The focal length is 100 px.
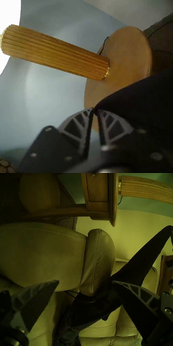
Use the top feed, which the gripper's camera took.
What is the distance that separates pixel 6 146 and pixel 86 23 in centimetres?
115.5

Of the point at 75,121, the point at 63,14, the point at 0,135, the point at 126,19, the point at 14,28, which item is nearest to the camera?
the point at 75,121

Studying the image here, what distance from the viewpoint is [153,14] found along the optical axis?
0.866m

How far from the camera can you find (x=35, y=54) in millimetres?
358

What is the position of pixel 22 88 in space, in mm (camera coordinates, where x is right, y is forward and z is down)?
(-420, 669, 17)

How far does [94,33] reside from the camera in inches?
36.47

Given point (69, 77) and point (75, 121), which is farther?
point (69, 77)

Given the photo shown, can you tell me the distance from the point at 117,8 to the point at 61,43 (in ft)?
3.035

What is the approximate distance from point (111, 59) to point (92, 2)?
0.870 m

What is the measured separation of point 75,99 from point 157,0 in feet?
3.681

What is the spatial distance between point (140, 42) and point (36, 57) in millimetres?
361

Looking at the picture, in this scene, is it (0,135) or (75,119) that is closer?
(75,119)

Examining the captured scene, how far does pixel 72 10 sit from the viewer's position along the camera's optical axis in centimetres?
86.4

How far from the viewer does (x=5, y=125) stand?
2.001 ft

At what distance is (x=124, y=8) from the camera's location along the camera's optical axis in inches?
35.63

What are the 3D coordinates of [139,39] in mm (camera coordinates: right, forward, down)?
(174, 314, -157)

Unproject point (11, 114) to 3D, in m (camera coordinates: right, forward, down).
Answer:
(-0.485, 0.629, 0.185)

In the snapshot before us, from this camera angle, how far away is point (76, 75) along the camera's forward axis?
808mm

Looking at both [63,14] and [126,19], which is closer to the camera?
[63,14]

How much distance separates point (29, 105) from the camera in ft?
2.213

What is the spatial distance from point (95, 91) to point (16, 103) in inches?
20.55

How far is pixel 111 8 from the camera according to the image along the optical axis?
3.131 feet

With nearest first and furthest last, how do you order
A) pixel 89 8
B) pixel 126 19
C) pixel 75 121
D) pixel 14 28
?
pixel 75 121 → pixel 14 28 → pixel 89 8 → pixel 126 19
